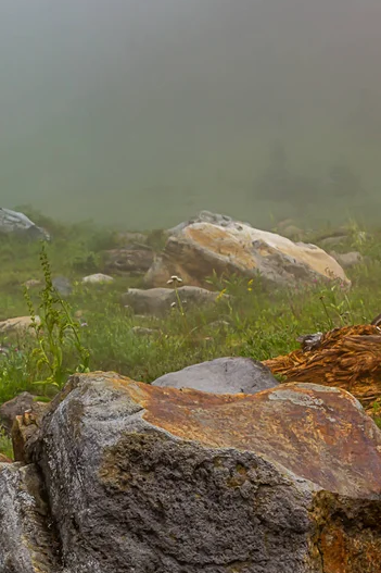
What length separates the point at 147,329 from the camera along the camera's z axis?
12964 mm

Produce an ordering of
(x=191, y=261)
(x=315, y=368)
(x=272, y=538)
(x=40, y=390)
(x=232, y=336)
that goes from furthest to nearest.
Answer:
(x=191, y=261) > (x=232, y=336) > (x=40, y=390) > (x=315, y=368) > (x=272, y=538)

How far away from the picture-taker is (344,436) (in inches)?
131

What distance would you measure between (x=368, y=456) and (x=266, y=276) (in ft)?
47.5

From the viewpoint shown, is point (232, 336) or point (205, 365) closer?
point (205, 365)

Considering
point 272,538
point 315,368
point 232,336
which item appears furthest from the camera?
point 232,336

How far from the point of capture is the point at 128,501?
110 inches

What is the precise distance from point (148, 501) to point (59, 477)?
1.53 feet

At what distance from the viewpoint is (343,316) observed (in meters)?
10.3

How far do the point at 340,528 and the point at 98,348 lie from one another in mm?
8163

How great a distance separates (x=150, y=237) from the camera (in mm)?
30492

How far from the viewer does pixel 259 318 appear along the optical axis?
1206 cm

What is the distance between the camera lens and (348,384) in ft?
23.3

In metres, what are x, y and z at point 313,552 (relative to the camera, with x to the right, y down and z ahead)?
(0.50, 1.08, 2.78)

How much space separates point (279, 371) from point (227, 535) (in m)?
5.11

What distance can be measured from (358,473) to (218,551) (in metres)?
0.78

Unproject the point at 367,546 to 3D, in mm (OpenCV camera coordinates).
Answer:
(766, 1123, 2951)

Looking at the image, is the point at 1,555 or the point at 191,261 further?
the point at 191,261

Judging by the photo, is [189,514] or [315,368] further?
[315,368]

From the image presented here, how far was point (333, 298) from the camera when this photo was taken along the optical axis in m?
10.9

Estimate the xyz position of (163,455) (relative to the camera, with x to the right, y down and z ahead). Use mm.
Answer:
(-112, 696, 2836)

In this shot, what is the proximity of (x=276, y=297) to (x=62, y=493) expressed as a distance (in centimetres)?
1285

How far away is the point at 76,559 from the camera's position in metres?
2.79
